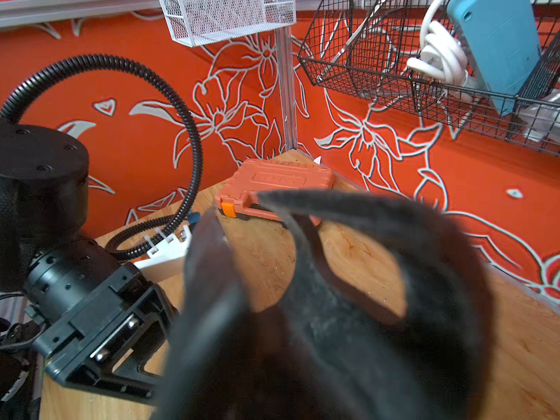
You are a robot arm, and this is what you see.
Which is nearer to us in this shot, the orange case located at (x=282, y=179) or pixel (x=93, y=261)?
That would be pixel (x=93, y=261).
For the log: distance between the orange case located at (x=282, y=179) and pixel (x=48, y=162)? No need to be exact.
The distance is about 19 in.
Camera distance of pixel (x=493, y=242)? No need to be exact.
Roughly 17 in.
